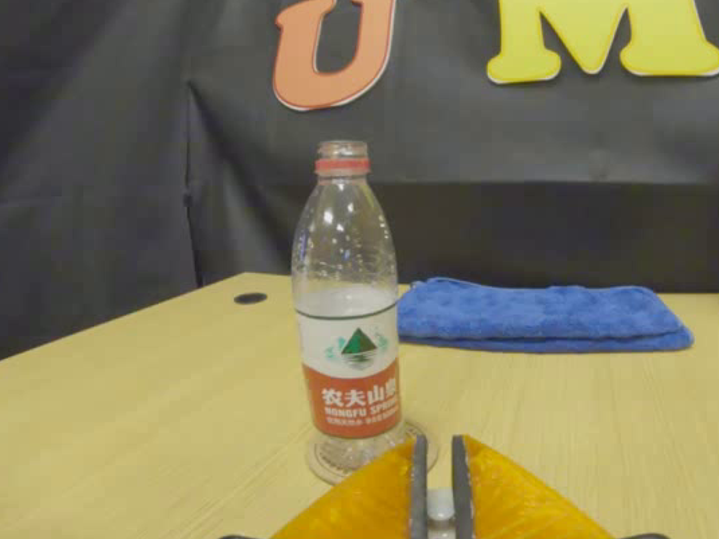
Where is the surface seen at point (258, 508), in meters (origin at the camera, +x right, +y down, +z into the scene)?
(-0.067, 0.160, 0.226)

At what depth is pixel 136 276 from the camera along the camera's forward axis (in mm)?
960

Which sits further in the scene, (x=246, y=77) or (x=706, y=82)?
(x=246, y=77)

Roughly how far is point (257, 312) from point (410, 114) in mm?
448

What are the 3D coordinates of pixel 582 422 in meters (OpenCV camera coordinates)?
(0.163, 0.130, 0.282)

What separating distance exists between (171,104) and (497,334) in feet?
2.933

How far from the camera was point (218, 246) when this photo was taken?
1.020 metres

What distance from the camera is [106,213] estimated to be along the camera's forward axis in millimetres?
931

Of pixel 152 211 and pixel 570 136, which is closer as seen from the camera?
pixel 570 136

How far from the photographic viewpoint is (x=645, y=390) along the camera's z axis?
1.011ft

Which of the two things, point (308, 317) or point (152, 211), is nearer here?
point (308, 317)

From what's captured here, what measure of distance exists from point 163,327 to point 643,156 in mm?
759

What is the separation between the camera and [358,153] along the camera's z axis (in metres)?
0.229

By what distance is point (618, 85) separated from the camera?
1.656ft

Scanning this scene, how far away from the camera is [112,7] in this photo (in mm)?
877

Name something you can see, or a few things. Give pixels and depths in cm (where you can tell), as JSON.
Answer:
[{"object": "wooden table", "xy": [116, 454], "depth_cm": 28.2}, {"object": "water bottle", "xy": [350, 321]}, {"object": "blue towel", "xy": [542, 315], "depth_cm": 46.9}]

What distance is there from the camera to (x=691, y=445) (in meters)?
0.219

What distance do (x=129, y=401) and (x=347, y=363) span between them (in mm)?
282
